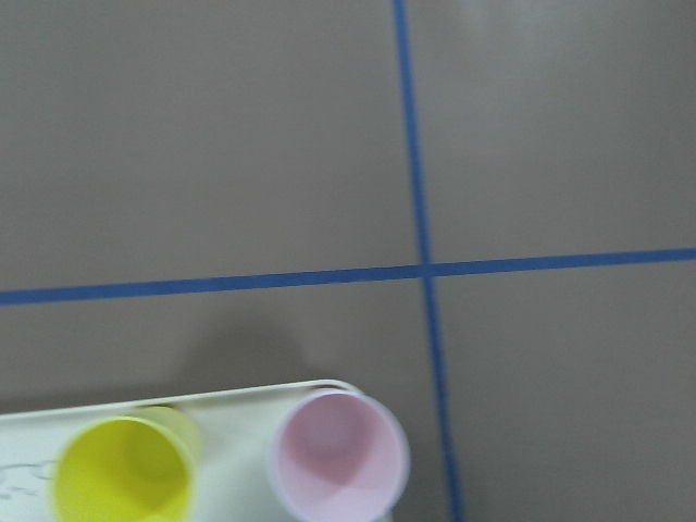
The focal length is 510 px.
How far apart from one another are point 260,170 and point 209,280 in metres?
0.090

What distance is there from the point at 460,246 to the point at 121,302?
257mm

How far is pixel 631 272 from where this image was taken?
0.427 meters

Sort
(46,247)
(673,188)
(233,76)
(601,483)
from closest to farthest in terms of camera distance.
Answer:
(46,247) → (233,76) → (601,483) → (673,188)

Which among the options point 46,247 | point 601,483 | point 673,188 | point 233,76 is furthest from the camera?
point 673,188

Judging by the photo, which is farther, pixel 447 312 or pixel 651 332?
pixel 651 332

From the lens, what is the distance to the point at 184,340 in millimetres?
361

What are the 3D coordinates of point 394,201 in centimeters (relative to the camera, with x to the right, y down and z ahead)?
(3.6, -4.9, 39.6)

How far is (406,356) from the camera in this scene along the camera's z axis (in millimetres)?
388

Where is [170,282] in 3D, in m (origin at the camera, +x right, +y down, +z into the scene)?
(-0.128, 0.013, 0.362)

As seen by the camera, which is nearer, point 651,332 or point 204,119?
point 204,119

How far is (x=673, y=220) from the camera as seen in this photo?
1.439 feet

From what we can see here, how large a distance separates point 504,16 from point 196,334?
14.12 inches

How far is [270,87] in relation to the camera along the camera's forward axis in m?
0.386

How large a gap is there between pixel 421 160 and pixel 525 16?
0.525 feet

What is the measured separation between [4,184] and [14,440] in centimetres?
17.5

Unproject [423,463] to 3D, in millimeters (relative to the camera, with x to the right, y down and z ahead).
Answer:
(57, 151, 383)

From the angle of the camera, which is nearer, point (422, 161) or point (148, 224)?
point (148, 224)

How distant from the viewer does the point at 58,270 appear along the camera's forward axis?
1.150 feet

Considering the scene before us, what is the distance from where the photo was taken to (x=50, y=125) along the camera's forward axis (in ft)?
1.170

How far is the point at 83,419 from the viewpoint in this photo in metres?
0.346

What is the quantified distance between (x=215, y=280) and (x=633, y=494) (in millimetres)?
375

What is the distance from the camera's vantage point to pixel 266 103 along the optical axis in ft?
1.262
